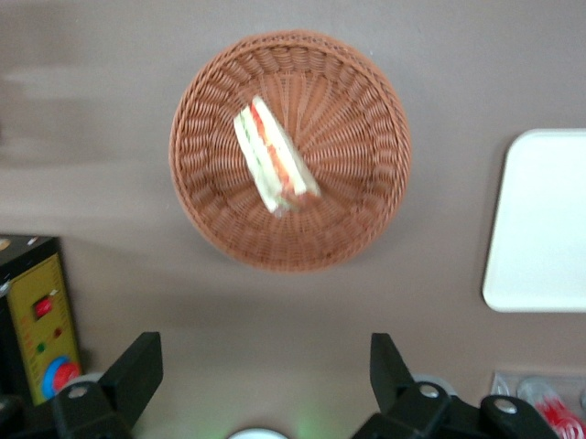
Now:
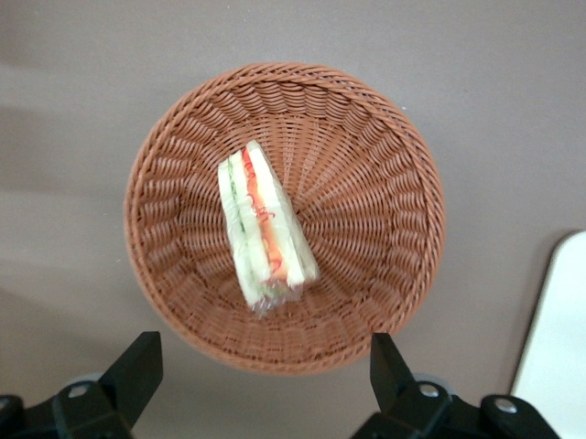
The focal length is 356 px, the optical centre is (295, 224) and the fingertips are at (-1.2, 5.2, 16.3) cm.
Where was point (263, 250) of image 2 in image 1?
[275, 173]
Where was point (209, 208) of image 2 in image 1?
[230, 155]
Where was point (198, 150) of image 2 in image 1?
[216, 110]
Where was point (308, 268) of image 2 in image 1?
[310, 185]
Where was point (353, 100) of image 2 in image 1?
[328, 53]
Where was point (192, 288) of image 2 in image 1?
[226, 219]
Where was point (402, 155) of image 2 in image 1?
[371, 91]
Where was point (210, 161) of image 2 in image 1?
[226, 118]
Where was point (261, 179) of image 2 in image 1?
[267, 124]
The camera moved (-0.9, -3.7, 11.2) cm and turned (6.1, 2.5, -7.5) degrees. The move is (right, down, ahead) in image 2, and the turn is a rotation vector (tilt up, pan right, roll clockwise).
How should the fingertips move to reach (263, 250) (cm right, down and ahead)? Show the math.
Match in image 1: (275, 173)
Lens distortion: small
Without the rotation = (275, 173) rotated by (-6.1, -2.5, 7.5) degrees = (264, 208)
Parallax in y = 208 - 250 = -42 px
Pixels from centre = 208 - 224 = -16 px
Depth = (focal length * move down - pixels from centre * move ahead) / parallax = (356 * (-3.7) - (-16) * 11.2) / (-42) = (-1317.2 - (-179.2)) / (-42) = -1138 / (-42) = 27.1 cm
Right of the camera = (x - centre x) * depth / focal length = (263 - 295) * 27.1 / 356 = -2.4 cm
Down from the camera = (y - centre y) * depth / focal length = (250 - 224) * 27.1 / 356 = 2.0 cm
Offset = (right, down, depth) - fingertips = (-2.4, 2.0, 27.1) - (-1.2, 5.2, 16.3) = (-1.2, -3.2, 10.8) cm
If I closed now, would that point be between the fingertips? no
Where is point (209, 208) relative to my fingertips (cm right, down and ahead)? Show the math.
Match in image 1: (230, 155)
Lens distortion: small
Without the rotation = (230, 155) rotated by (-6.1, -2.5, 7.5) degrees = (222, 184)
Parallax in y = 184 - 208 = -24 px
Pixels from centre = 184 - 224 = -40 px
Depth = (focal length * move down - pixels from centre * move ahead) / parallax = (356 * (-3.7) - (-40) * 11.2) / (-24) = (-1317.2 - (-448)) / (-24) = -869.2 / (-24) = 36.2 cm
Right of the camera = (x - centre x) * depth / focal length = (209 - 295) * 36.2 / 356 = -8.7 cm
Down from the camera = (y - centre y) * depth / focal length = (208 - 224) * 36.2 / 356 = -1.6 cm
Offset = (right, down, depth) - fingertips = (-8.7, -1.6, 36.2) - (-1.2, 5.2, 16.3) = (-7.5, -6.8, 19.9) cm
If I closed now, would that point be between the fingertips? no
